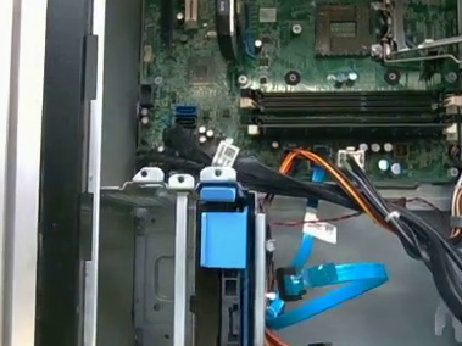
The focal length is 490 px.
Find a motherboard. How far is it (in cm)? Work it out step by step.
Location: (298, 26)
Endpoints: (143, 37), (461, 49)
Size in pixels = √((461 − 143)² + (49 − 37)²) = 318 px
Physical size ≈ 24.0 cm
Distance = focal length × physical size ÷ size in pixels = 490 × 24.0 ÷ 318 = 37.0 cm
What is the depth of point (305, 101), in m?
0.365
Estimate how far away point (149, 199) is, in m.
0.298
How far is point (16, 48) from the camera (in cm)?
41.9
